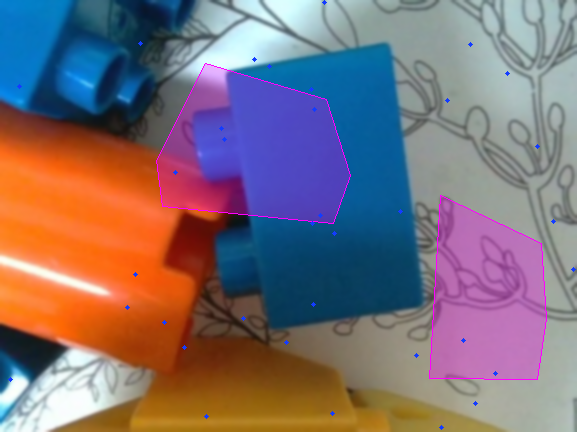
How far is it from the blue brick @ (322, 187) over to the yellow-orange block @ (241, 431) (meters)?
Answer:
0.032 m.
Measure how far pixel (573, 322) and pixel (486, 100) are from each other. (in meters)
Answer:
0.044 m.
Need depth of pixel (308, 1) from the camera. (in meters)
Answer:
0.087 m.
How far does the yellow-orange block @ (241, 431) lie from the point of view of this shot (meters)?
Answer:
0.063 m.
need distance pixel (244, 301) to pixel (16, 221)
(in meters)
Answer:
0.044 m.
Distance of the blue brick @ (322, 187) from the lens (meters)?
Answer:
0.058 m.
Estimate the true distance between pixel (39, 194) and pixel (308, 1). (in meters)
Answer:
0.055 m.
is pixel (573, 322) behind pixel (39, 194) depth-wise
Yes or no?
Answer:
Yes.
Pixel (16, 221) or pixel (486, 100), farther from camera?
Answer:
Pixel (486, 100).
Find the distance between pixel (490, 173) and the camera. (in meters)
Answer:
0.091 m.
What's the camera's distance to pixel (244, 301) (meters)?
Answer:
0.092 m.
